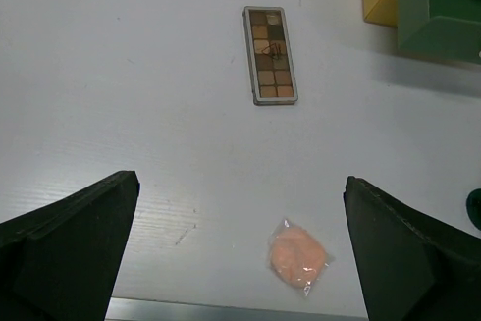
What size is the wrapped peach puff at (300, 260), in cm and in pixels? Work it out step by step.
True size: about 6.1 cm
Opposite edges: (272, 239), (320, 274)
Apparent size = sqrt((320 - 272)^2 + (274 - 239)^2) = 59 px
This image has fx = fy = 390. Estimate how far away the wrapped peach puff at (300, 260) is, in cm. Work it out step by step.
Depth = focal length * true size / apparent size = 390 * 6.1 / 59 = 40.3 cm
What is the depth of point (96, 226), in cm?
11.4
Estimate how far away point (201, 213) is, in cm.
40.0
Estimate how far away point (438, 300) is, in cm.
7.4
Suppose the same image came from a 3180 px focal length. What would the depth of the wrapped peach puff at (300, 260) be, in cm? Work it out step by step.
Depth = focal length * true size / apparent size = 3180 * 6.1 / 59 = 328.8 cm
